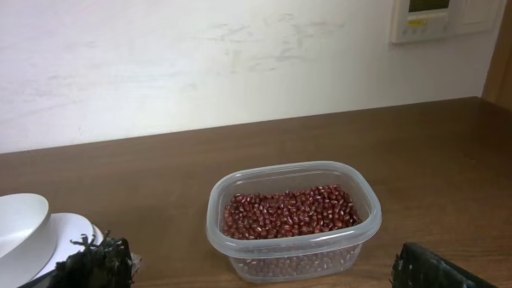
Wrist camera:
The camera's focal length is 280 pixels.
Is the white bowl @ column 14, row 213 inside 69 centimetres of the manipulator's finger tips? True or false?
true
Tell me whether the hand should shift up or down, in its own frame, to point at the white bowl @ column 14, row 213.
down
